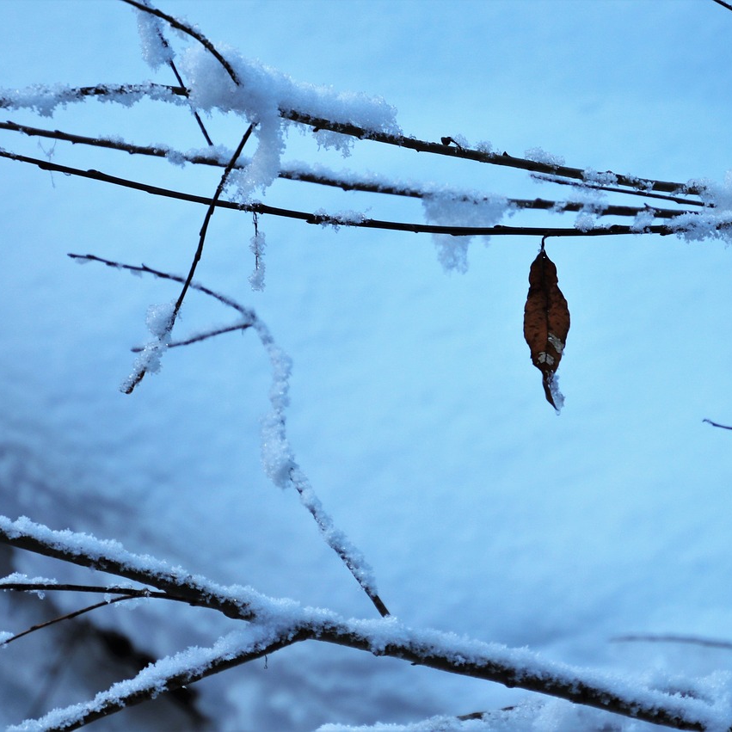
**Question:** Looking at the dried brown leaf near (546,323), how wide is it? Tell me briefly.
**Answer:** The dried brown leaf near (546,323): about 0.018 metres.

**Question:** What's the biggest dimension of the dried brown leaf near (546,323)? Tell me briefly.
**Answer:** Somewhere around 0.062 metres.

